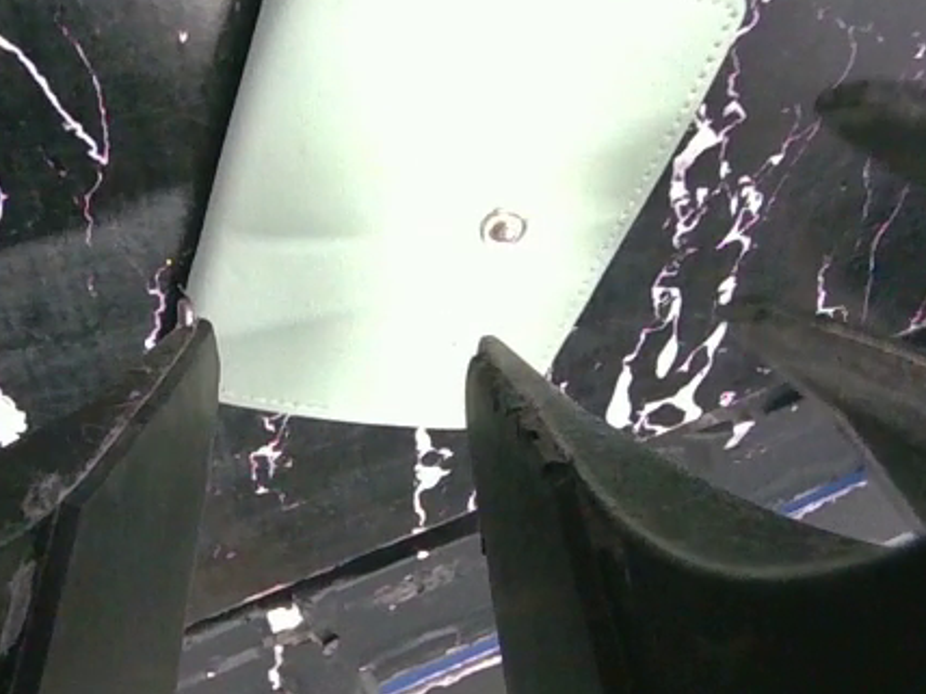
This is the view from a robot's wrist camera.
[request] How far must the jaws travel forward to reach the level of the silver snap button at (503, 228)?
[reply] Approximately 3.0 centimeters
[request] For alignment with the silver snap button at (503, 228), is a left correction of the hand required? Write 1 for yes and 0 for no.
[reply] 0
